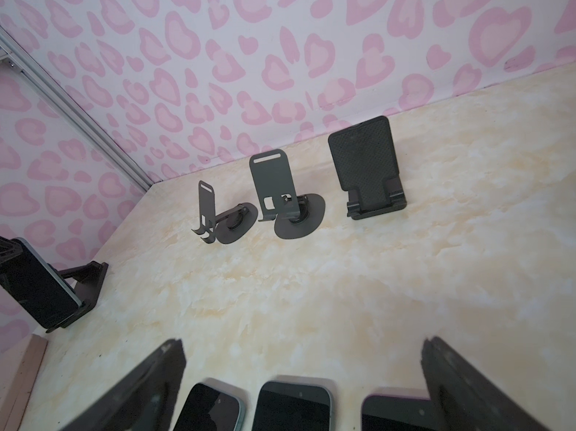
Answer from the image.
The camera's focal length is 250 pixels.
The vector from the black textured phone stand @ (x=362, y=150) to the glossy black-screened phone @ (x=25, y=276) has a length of 0.55 m.
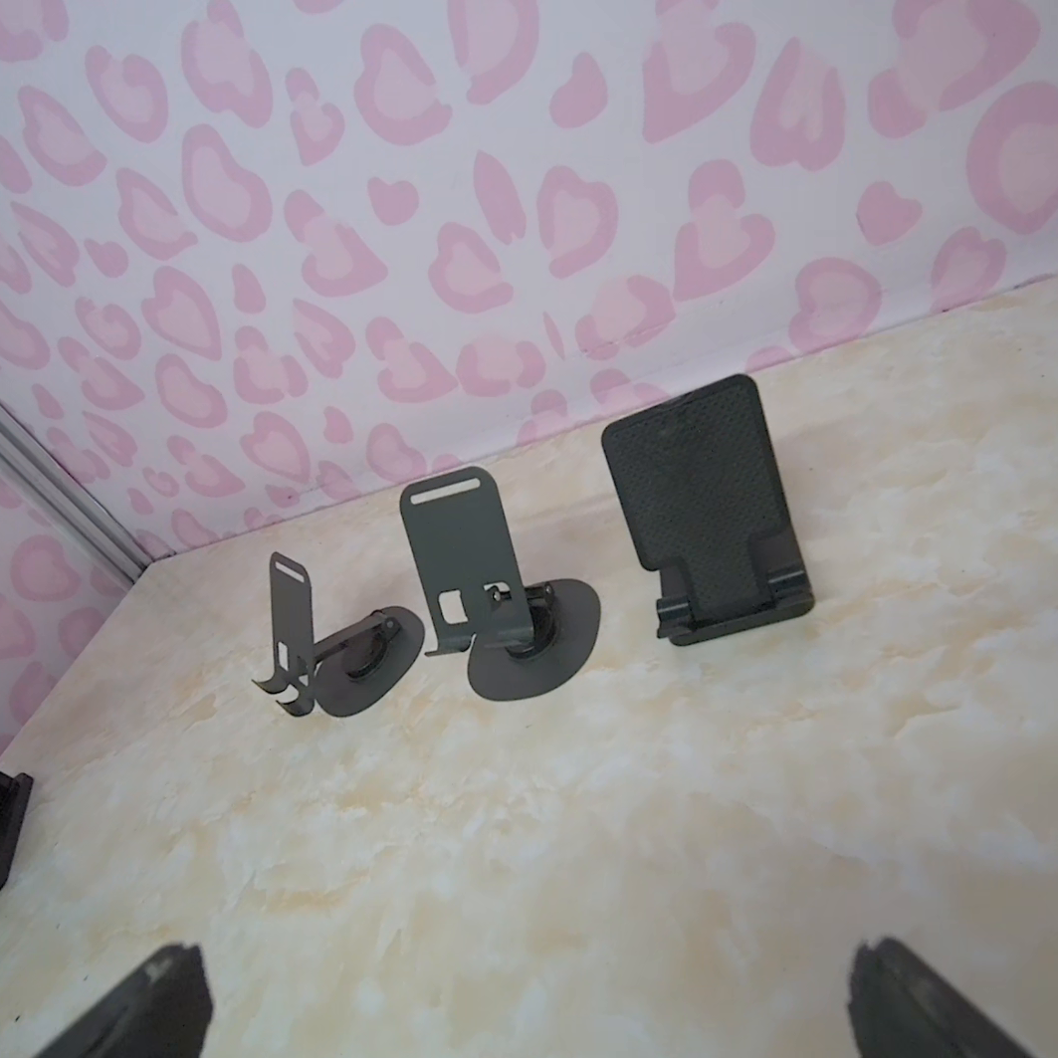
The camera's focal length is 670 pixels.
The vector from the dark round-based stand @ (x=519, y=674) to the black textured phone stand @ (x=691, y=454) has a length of 0.15 m.
